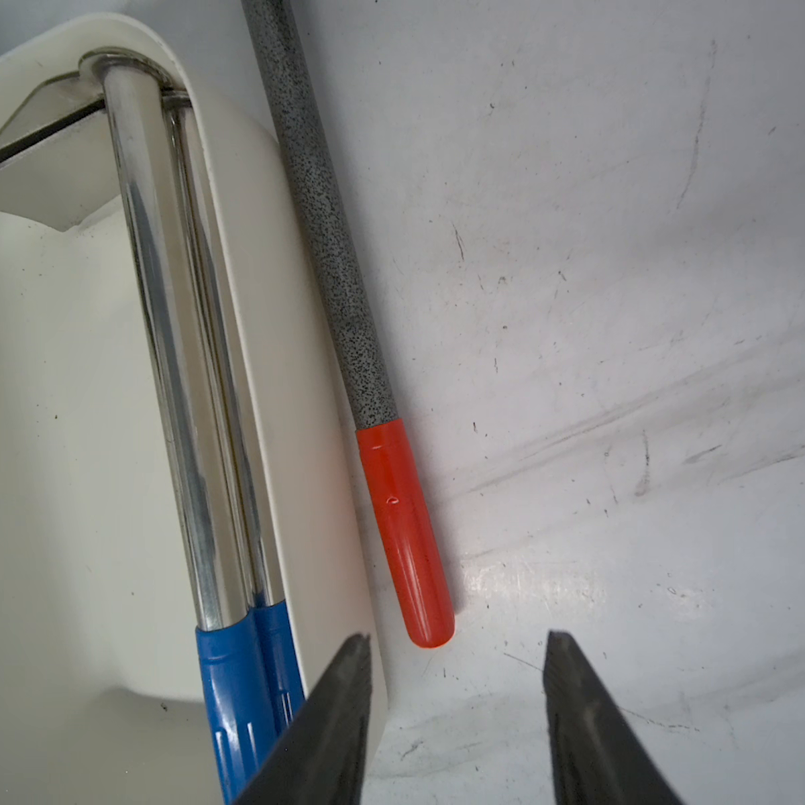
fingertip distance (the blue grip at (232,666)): 166 mm
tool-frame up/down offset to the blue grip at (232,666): down: 106 mm
